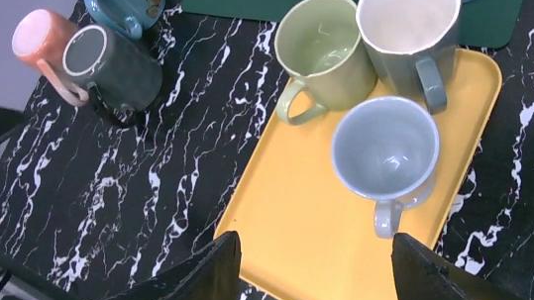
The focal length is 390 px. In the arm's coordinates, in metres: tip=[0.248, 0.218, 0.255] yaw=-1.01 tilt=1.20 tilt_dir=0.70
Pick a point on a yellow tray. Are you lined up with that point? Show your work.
Yellow tray: at (314, 253)
Spot straight below the gripper: (408, 283)
Error right in the image ≈ -0.092 m
Error up in the image ≈ 0.033 m
Image right, in the arm's axes = (cos(yaw), sin(yaw)) = (cos(-1.01), sin(-1.01)) = (0.532, -0.847)
Image up, in the arm's axes = (-sin(yaw), cos(yaw)) = (0.847, 0.532)
Move = error right × image right + error up × image up = -0.092 × (0.532, -0.847) + 0.033 × (0.847, 0.532) = (-0.021, 0.095) m
Target = tip + move = (0.248, 0.218) + (-0.021, 0.095) = (0.227, 0.313) m
Length of the move = √((-0.021)² + 0.095²) = 0.097 m
Lined up (within 0.02 m)? 0.097 ≥ 0.02, so no
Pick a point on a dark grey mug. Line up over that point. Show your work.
Dark grey mug: at (121, 77)
Spot straight below the gripper: (408, 283)
Error right in the image ≈ -0.322 m
Error up in the image ≈ 0.255 m
Image right, in the arm's axes = (cos(yaw), sin(yaw)) = (cos(-1.01), sin(-1.01)) = (0.532, -0.847)
Image up, in the arm's axes = (-sin(yaw), cos(yaw)) = (0.847, 0.532)
Move = error right × image right + error up × image up = -0.322 × (0.532, -0.847) + 0.255 × (0.847, 0.532) = (0.045, 0.408) m
Target = tip + move = (0.248, 0.218) + (0.045, 0.408) = (0.293, 0.626) m
Length of the move = √(0.045² + 0.408²) = 0.410 m
Lined up already (within 0.02 m)? 0.410 ≥ 0.02, so no
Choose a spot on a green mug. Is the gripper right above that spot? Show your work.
Green mug: at (319, 48)
Spot straight below the gripper: (408, 283)
Error right in the image ≈ -0.069 m
Error up in the image ≈ 0.248 m
Image right, in the arm's axes = (cos(yaw), sin(yaw)) = (cos(-1.01), sin(-1.01)) = (0.532, -0.847)
Image up, in the arm's axes = (-sin(yaw), cos(yaw)) = (0.847, 0.532)
Move = error right × image right + error up × image up = -0.069 × (0.532, -0.847) + 0.248 × (0.847, 0.532) = (0.173, 0.190) m
Target = tip + move = (0.248, 0.218) + (0.173, 0.190) = (0.421, 0.408) m
Length of the move = √(0.173² + 0.190²) = 0.257 m
Lined up (within 0.02 m)? 0.257 ≥ 0.02, so no
